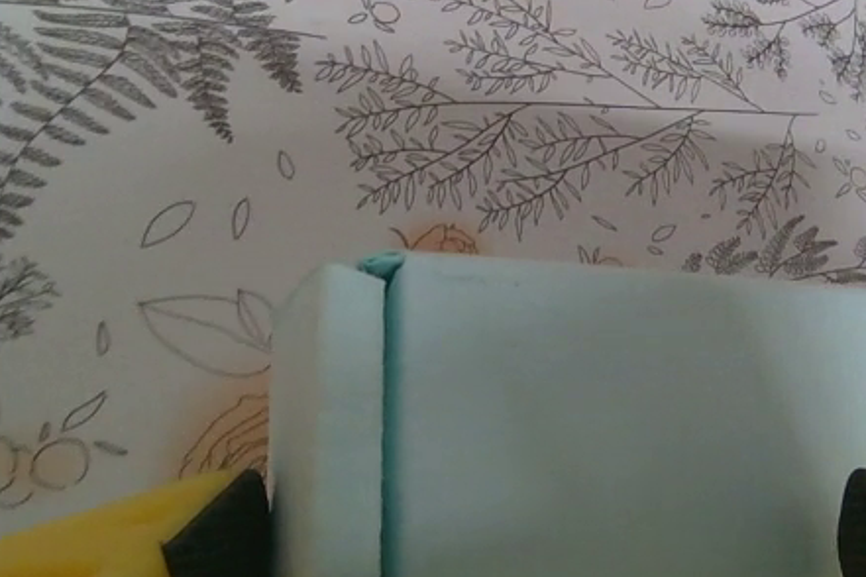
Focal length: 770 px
- gripper centering move for the paper box located at column 560, row 479 (centimeters; count right and down as positive): [0.0, -0.8]
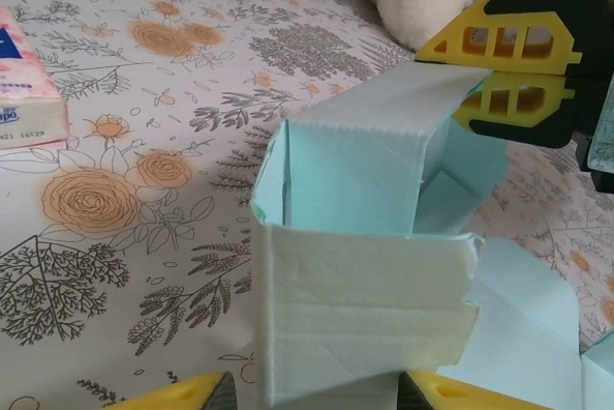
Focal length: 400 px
- gripper centering move for the small pink carton located at column 20, row 105 (centimeters; count right and down as positive): [-12.3, -5.1]
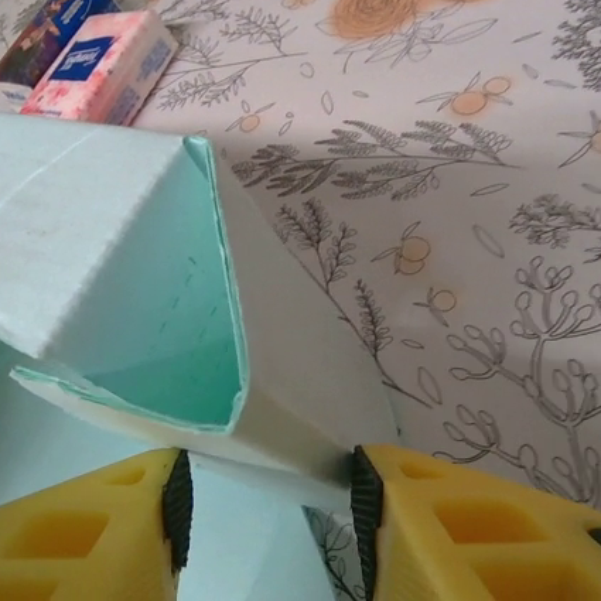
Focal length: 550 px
- gripper centering move for the small colourful packet located at column 71, row 6 (centimeters; use signs: + is right and down): [-10.6, -7.1]
